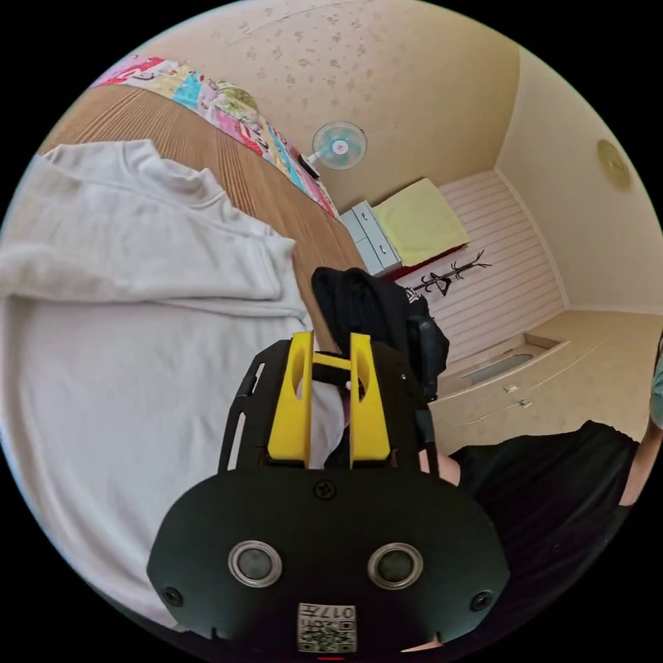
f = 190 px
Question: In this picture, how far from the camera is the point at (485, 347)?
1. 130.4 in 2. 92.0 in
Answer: 2. 92.0 in

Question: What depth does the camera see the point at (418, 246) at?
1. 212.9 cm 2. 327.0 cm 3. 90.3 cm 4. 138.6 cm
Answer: 1. 212.9 cm

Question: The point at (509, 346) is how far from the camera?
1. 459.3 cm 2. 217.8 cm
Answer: 2. 217.8 cm

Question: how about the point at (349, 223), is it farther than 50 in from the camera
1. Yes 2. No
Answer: 1. Yes

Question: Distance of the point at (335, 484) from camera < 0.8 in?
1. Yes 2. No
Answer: 2. No

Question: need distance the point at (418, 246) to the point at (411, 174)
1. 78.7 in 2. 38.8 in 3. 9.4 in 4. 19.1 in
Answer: 2. 38.8 in

